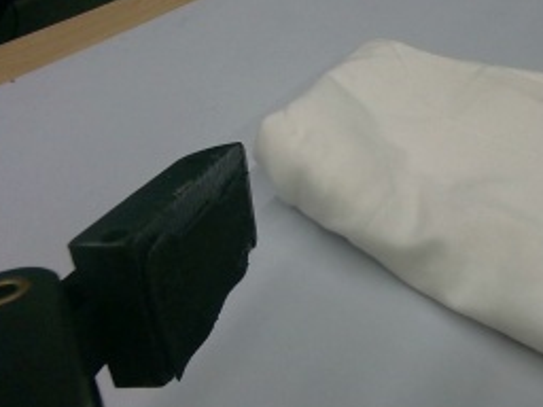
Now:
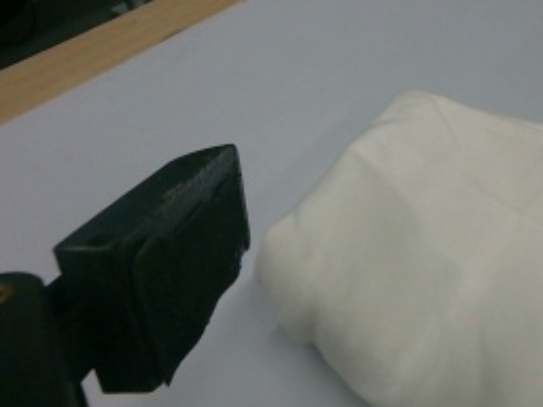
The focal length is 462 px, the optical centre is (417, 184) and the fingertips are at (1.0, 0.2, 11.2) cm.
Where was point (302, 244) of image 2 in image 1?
[290, 128]
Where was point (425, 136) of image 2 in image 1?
[384, 67]
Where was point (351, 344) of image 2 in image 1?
[328, 201]
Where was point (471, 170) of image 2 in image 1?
[419, 91]
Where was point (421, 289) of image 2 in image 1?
[380, 164]
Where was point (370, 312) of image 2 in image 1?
[342, 174]
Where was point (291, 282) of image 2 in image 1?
[282, 151]
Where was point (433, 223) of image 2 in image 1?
[390, 125]
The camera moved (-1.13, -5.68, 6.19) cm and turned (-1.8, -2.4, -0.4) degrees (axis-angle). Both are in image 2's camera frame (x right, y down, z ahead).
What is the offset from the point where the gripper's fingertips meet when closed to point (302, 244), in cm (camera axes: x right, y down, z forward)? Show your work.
Match in image 1: (290, 128)
Lens distortion: small
Corrected for the turn = (290, 128) rotated by (1.8, 2.4, 0.4) degrees = (311, 113)
Disparity in y = 113 - 244 = -131 px
Pixels from centre = 113 - 184 = -71 px
Depth = (focal length · move down - pixels from centre · move ahead) / disparity = (462 · (-5.68) - (-71) · 6.19) / (-131) = (-2624.16 - (-439.49)) / (-131) = -2184.67 / (-131) = 16.7 cm
Right of the camera = (x - centre x) · depth / focal length = (302 - 417) · 16.7 / 462 = -4.2 cm
Down from the camera = (y - centre y) · depth / focal length = (244 - 184) · 16.7 / 462 = 2.2 cm
Offset = (right, down, depth) - fingertips = (-4.2, 2.2, 16.7) - (1.0, 0.2, 11.2) = (-5.2, 2.0, 5.5) cm
Would the fingertips close on that exact spot? no
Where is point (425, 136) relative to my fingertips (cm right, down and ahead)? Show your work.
Match in image 1: (384, 67)
Lens distortion: small
Corrected for the turn = (384, 67) rotated by (1.8, 2.4, 0.4) degrees = (404, 52)
Disparity in y = 52 - 136 = -84 px
Pixels from centre = 52 - 184 = -132 px
Depth = (focal length · move down - pixels from centre · move ahead) / disparity = (462 · (-5.68) - (-132) · 6.19) / (-84) = (-2624.16 - (-817.08)) / (-84) = -1807.08 / (-84) = 21.5 cm
Right of the camera = (x - centre x) · depth / focal length = (425 - 417) · 21.5 / 462 = 0.4 cm
Down from the camera = (y - centre y) · depth / focal length = (136 - 184) · 21.5 / 462 = -2.2 cm
Offset = (right, down, depth) - fingertips = (0.4, -2.2, 21.5) - (1.0, 0.2, 11.2) = (-0.6, -2.4, 10.3) cm
Would the fingertips close on that exact spot? no
